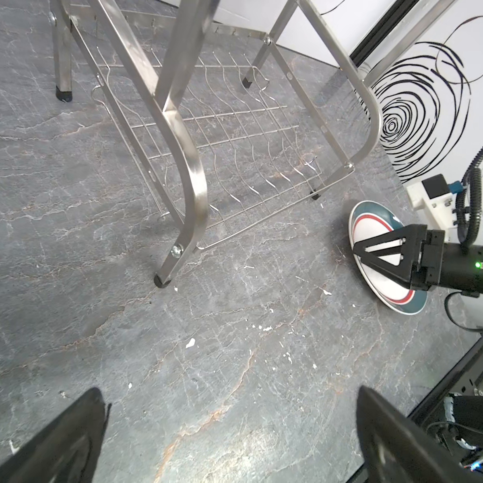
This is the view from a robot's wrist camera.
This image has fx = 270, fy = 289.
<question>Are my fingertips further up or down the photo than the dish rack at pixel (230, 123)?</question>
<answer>Down.</answer>
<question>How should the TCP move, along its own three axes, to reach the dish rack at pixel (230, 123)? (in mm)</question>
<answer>3 mm right; 57 mm up; 408 mm forward.</answer>
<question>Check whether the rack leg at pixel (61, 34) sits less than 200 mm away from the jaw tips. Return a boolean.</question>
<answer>False</answer>
